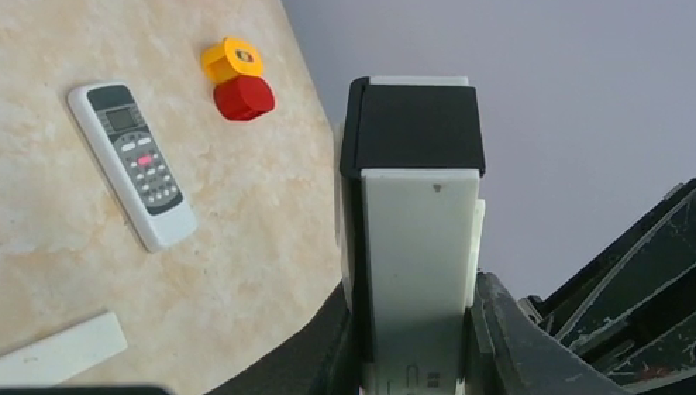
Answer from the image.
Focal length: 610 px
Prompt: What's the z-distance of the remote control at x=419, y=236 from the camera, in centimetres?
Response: 10.0 centimetres

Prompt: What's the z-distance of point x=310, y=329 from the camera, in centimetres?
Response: 11.2 centimetres

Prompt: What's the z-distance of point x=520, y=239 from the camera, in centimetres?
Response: 84.2 centimetres

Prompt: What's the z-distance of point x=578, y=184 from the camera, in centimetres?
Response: 79.8 centimetres

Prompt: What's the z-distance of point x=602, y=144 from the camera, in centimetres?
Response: 77.7 centimetres

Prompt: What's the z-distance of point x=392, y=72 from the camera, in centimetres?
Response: 87.5 centimetres

